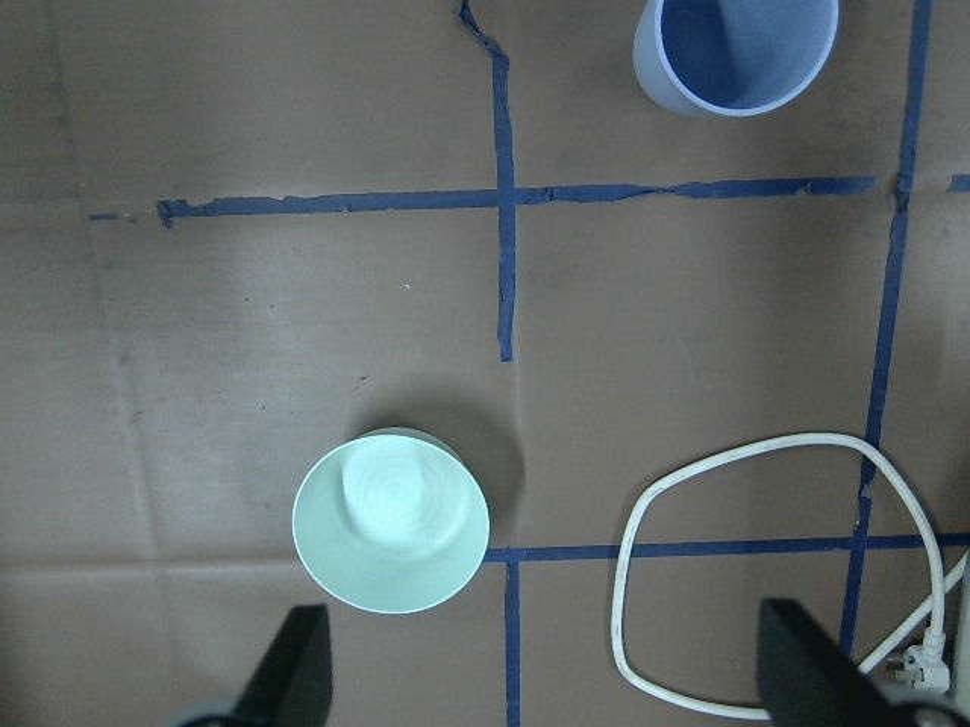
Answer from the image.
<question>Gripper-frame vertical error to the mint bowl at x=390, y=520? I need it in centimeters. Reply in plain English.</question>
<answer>Move 7.6 cm down.</answer>
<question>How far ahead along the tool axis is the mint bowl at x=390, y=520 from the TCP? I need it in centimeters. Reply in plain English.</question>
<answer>It's 30.5 cm.</answer>
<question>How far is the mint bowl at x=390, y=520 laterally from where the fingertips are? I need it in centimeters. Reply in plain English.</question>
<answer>Just about 7.9 cm to the left.</answer>
